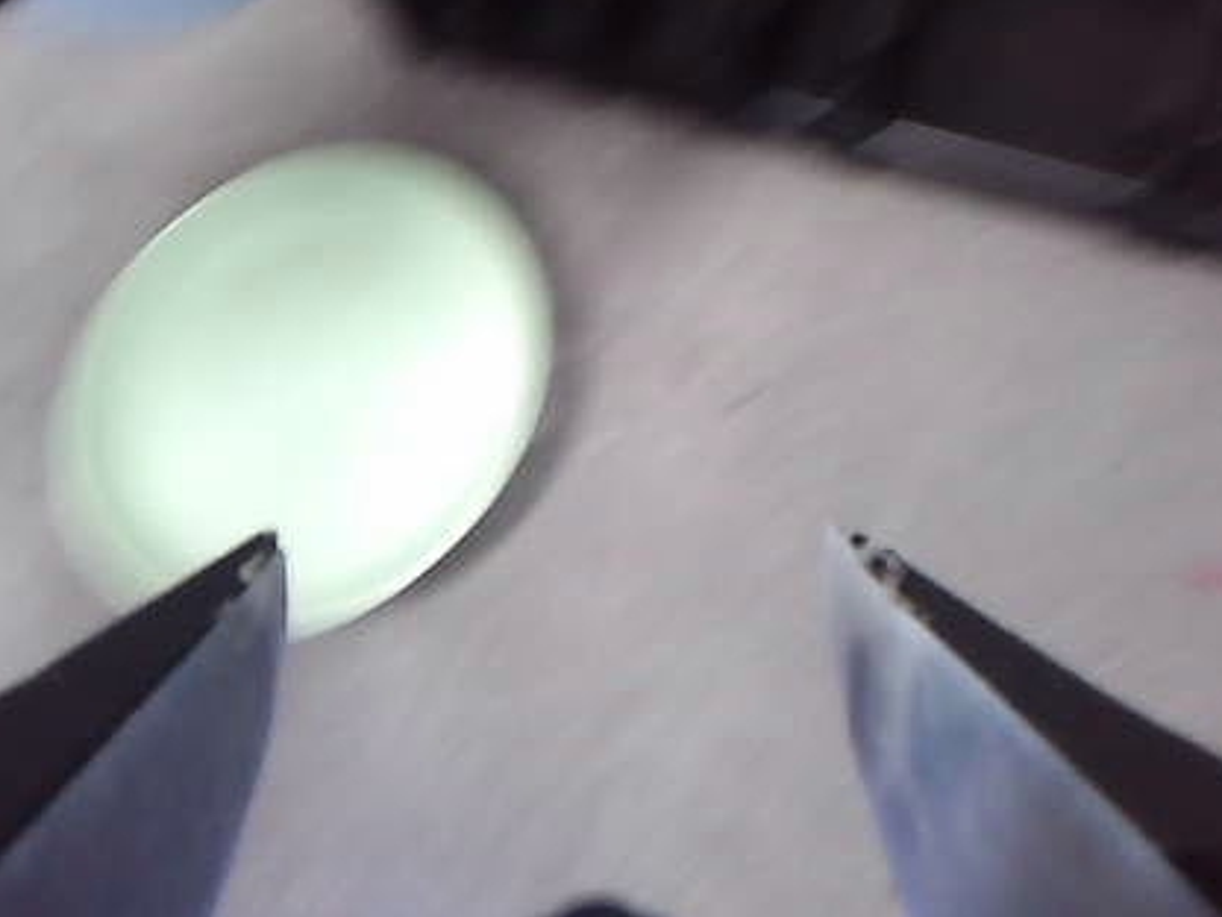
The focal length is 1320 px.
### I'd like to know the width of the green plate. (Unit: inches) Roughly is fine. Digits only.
9

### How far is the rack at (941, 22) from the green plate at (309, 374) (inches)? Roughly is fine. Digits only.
11

